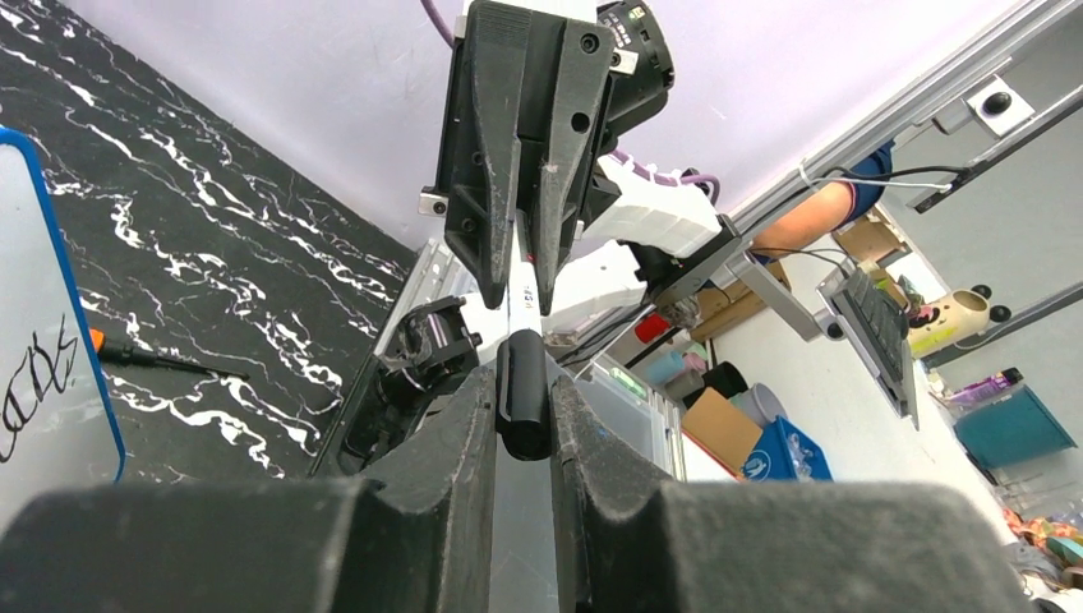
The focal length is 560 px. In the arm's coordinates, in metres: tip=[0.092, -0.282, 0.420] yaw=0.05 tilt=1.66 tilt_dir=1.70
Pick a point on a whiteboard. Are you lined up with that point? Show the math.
Whiteboard: at (61, 447)
Spot straight below the gripper: (522, 377)
Error right in the image ≈ -0.098 m
Error up in the image ≈ 0.077 m (measured parallel to the ground, though from here the point appears below the landing spot)
Image right, in the arm's axes = (cos(yaw), sin(yaw)) = (cos(0.05), sin(0.05)) = (0.999, 0.050)
Image up, in the arm's axes = (-sin(yaw), cos(yaw)) = (-0.050, 0.999)
Move = error right × image right + error up × image up = -0.098 × (0.999, 0.050) + 0.077 × (-0.050, 0.999) = (-0.102, 0.072) m
Target = tip + move = (0.092, -0.282) + (-0.102, 0.072) = (-0.010, -0.210) m
Distance to move = √((-0.102)² + 0.072²) = 0.125 m
Lined up (within 0.02 m)? 0.125 ≥ 0.02, so no
